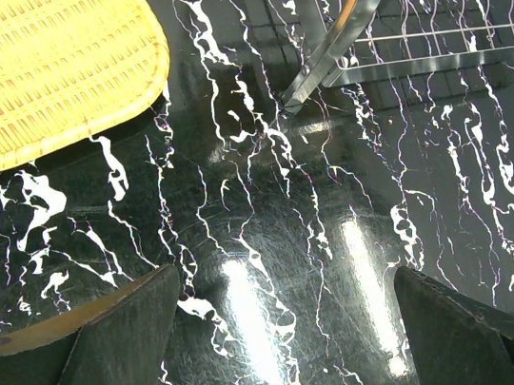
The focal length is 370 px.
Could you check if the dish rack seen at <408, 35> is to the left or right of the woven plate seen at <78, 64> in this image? right
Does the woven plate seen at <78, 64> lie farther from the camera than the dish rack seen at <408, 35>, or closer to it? closer
